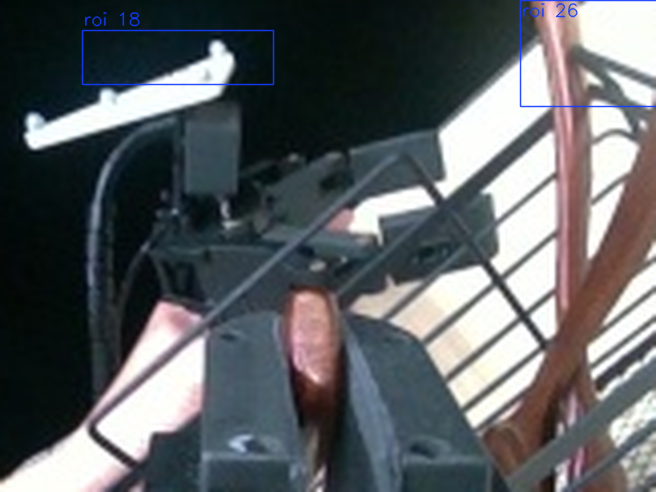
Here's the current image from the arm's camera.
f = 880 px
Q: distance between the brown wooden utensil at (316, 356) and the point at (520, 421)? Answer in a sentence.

From the brown wooden utensil at (316, 356) to the point at (520, 421) it is 0.151 meters.

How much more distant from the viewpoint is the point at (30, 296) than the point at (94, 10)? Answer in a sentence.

The distance from the camera to the point at (30, 296) exceeds that to the point at (94, 10) by 0.144 meters.

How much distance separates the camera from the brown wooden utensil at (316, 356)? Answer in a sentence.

Relative to the camera, the brown wooden utensil at (316, 356) sits at a depth of 0.103 meters.

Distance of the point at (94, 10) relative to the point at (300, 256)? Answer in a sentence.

The point at (94, 10) lies at a distance from the point at (300, 256) of about 0.749 meters.

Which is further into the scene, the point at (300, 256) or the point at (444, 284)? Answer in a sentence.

From the camera's viewpoint, the farther of the point at (300, 256) and the point at (444, 284) is the point at (444, 284).

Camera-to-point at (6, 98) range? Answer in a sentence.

The range from the camera to the point at (6, 98) is 0.972 meters.

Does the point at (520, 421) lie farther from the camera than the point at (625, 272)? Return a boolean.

true

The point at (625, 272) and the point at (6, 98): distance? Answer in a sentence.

The 3D distance between the point at (625, 272) and the point at (6, 98) comes to 0.898 meters.

